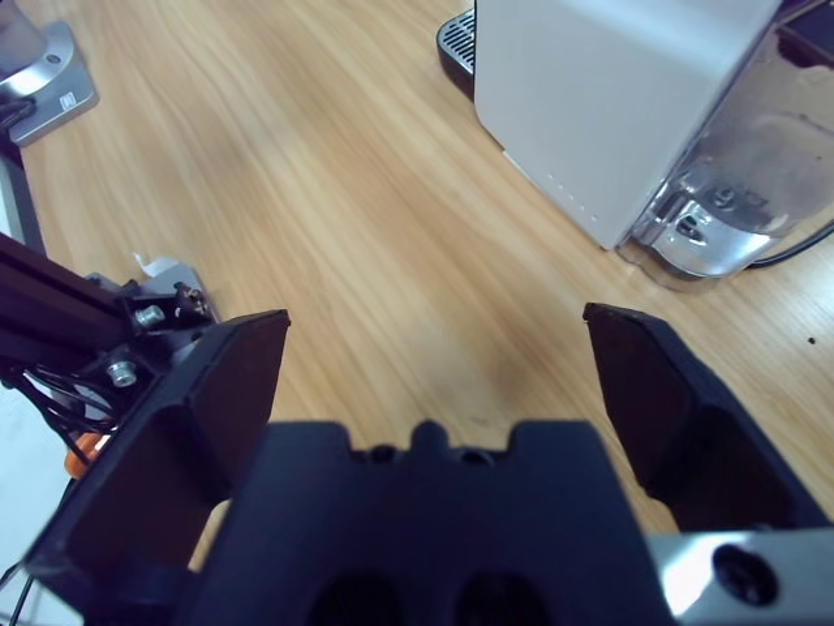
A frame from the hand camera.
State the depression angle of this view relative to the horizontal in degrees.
67

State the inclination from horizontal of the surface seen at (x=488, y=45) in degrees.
89

